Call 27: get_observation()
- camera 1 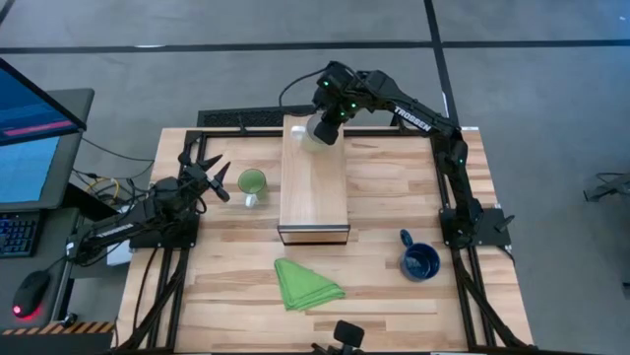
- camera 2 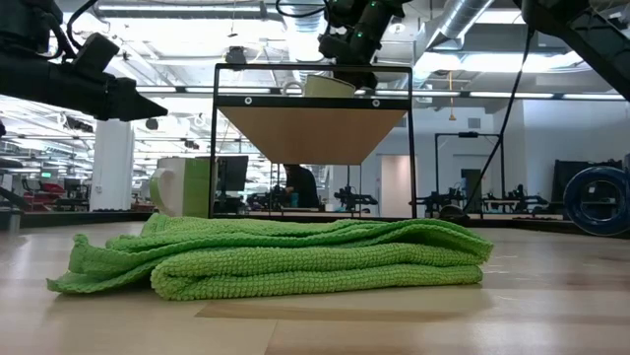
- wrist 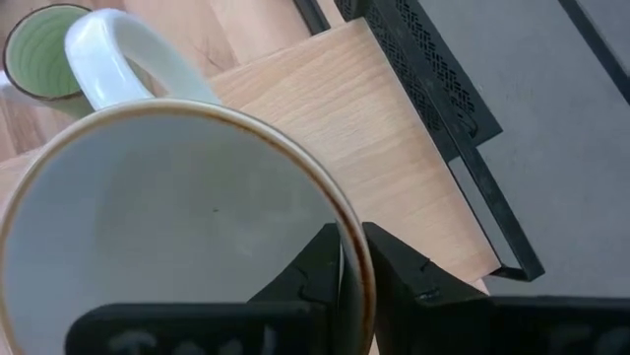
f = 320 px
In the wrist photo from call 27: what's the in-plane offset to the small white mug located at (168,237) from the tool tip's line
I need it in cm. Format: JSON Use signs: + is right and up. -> {"right_cm": -6.5, "up_cm": -0.6}
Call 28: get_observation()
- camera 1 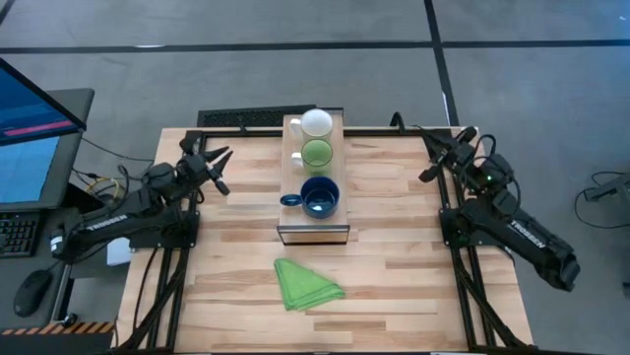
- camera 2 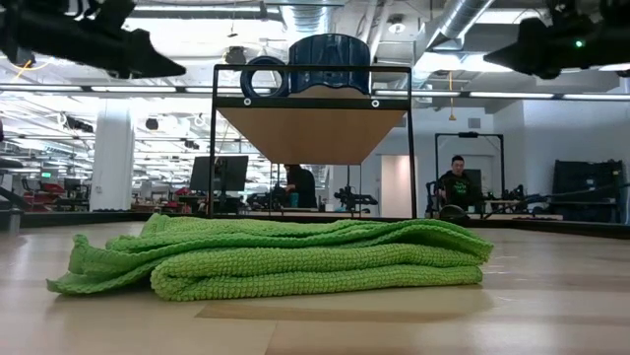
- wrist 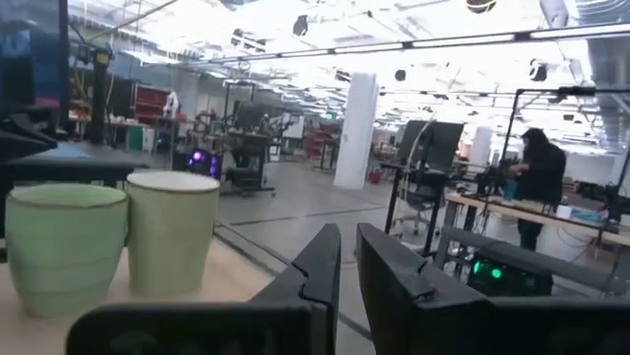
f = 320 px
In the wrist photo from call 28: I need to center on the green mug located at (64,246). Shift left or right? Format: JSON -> {"value": "left"}
